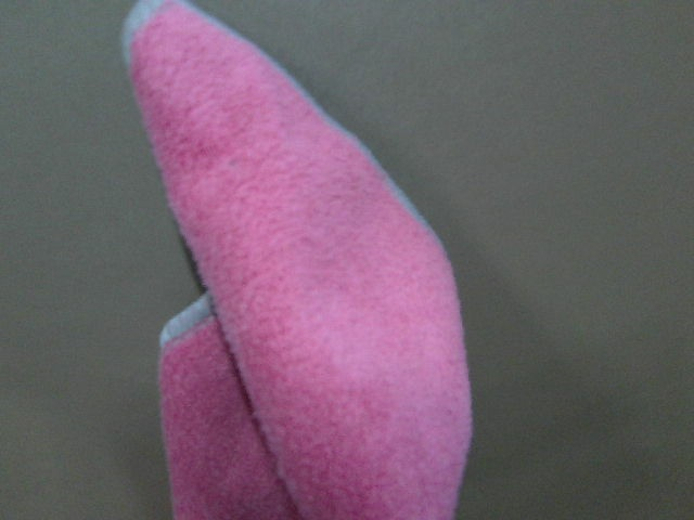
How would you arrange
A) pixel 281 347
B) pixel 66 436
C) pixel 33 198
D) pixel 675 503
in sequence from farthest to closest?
pixel 675 503 > pixel 66 436 > pixel 33 198 > pixel 281 347

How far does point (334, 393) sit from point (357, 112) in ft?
0.273

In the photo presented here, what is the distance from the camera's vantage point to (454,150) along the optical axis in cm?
15.8

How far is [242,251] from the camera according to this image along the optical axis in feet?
0.419

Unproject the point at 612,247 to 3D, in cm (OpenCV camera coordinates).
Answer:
(9.1, -0.4, 17.3)

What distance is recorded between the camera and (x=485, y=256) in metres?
0.169

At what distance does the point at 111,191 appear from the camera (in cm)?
15.0

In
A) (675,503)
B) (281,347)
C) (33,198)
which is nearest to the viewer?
(281,347)

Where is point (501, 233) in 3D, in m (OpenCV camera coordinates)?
(0.051, -0.008, 0.167)

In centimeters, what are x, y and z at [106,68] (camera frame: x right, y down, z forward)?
(-6.8, -5.3, 14.1)

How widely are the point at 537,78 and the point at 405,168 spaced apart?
0.161ft

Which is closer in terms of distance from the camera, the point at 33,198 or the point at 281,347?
the point at 281,347

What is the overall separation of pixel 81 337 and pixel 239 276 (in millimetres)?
69

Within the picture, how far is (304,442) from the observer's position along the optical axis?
123 millimetres

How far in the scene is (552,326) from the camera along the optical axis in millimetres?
179

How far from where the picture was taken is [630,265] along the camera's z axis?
17.6 centimetres

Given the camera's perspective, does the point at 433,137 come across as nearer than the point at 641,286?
Yes

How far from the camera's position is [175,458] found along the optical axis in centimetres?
15.1

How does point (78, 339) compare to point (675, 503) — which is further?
point (675, 503)

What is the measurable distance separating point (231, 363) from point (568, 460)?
140mm

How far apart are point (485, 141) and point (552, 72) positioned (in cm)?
2.9

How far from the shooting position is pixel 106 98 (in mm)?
143

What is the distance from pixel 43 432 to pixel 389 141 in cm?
14.9
